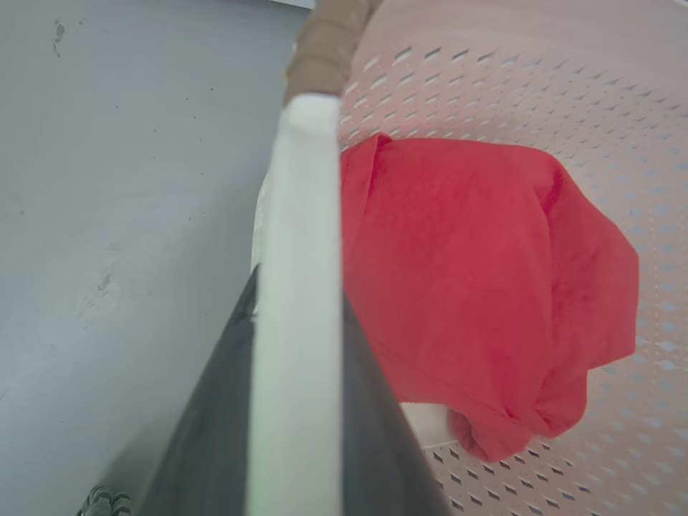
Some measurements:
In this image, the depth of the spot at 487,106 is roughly 198 mm.
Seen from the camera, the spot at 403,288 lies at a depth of 181 mm.
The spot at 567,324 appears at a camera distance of 221 mm.
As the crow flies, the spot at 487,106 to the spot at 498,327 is 118 mm.
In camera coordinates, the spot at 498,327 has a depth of 192 mm.
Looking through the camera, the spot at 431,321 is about 181 mm away.
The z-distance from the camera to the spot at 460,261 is 188 mm.
